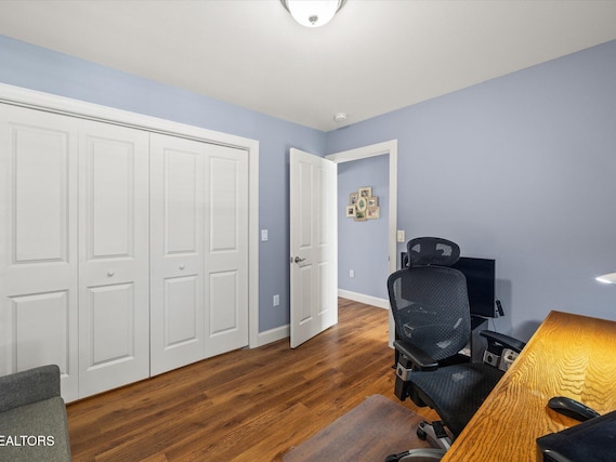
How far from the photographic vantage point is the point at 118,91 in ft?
7.09

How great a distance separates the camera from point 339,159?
354cm

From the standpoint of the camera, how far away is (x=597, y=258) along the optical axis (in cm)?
193

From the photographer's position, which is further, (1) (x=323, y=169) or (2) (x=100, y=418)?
(1) (x=323, y=169)

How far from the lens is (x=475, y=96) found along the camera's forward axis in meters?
2.45

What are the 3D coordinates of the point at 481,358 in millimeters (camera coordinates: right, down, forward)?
(1308, 968, 2172)

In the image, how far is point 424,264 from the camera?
168cm

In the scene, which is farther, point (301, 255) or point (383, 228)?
point (383, 228)

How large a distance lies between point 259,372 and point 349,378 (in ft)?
2.55

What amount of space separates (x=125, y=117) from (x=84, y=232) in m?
0.92

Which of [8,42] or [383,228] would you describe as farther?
[383,228]

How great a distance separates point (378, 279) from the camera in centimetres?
444

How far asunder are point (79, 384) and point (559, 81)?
4083mm

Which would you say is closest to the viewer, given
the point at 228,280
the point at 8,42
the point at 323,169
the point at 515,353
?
the point at 515,353

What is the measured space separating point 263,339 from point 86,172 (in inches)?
86.7

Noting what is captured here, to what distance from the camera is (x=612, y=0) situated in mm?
1524

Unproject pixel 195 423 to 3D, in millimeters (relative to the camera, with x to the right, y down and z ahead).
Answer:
(-741, 1263, 1843)

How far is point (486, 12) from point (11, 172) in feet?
9.85

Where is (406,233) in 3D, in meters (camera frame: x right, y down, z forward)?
(1.00, 0.02, 2.90)

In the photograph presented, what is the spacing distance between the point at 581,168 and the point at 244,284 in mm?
2877

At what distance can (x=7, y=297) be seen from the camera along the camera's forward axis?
177cm

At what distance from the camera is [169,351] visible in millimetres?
2448

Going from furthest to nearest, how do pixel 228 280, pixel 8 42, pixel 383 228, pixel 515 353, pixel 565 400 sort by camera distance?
1. pixel 383 228
2. pixel 228 280
3. pixel 8 42
4. pixel 515 353
5. pixel 565 400
